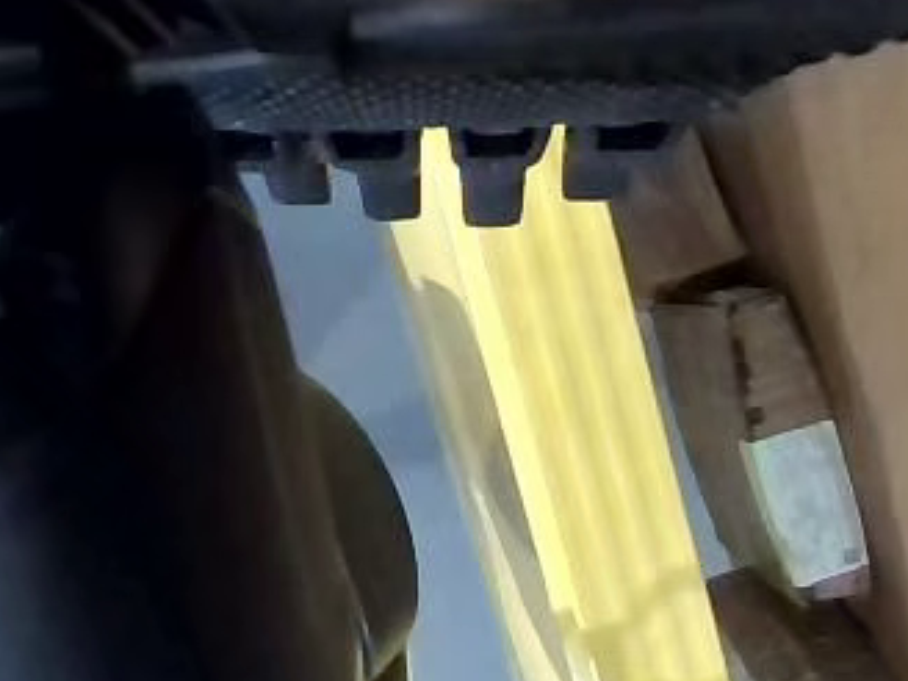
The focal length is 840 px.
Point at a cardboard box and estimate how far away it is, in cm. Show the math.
Location: (737, 364)
Opposite edges: (711, 290), (814, 600)
Size in the image = √((814 − 711)² + (600 − 290)²) = 327 px
True size ≈ 20.6 cm
Depth = focal length × true size ÷ size in the image = 840 × 20.6 ÷ 327 = 52.9 cm
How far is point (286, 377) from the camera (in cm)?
7.4
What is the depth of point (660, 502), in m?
0.271
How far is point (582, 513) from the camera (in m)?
0.266
